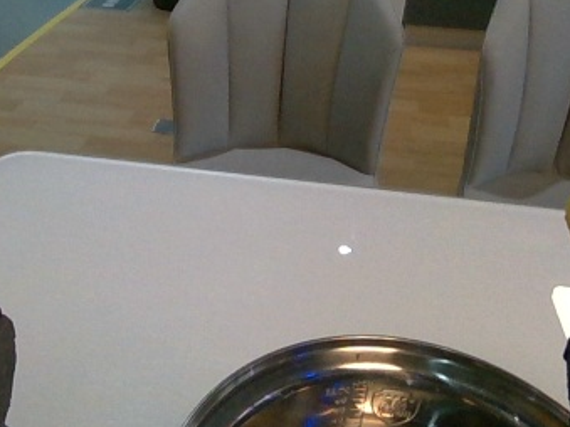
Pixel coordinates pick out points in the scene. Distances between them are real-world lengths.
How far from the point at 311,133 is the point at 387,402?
116.1cm

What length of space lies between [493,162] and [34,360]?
3.631 feet

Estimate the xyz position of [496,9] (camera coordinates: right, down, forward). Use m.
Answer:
(0.413, -0.401, 1.341)

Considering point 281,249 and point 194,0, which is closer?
point 281,249

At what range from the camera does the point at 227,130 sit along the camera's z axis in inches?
59.73

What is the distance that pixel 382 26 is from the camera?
1.33 meters

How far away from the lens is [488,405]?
389 millimetres

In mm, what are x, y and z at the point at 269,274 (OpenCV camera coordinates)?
(-16, 62, 686)

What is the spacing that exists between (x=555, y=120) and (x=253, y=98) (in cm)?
64.1

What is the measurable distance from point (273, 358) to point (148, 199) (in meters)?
0.44

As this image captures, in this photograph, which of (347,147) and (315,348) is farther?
(347,147)

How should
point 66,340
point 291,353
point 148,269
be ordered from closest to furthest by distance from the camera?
point 291,353, point 66,340, point 148,269

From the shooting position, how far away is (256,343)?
604mm

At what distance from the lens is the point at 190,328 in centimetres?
61.3

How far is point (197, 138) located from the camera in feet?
4.83

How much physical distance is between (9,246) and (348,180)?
34.03 inches

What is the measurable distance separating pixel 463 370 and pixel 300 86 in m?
1.15

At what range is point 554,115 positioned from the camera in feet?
4.72

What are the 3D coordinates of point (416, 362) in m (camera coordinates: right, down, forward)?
(0.075, 0.086, 0.399)

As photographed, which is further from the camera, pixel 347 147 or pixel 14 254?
pixel 347 147

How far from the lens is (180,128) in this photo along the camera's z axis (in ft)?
4.74

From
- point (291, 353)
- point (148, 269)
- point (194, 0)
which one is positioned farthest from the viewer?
point (194, 0)

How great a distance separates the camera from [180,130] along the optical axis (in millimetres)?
1447
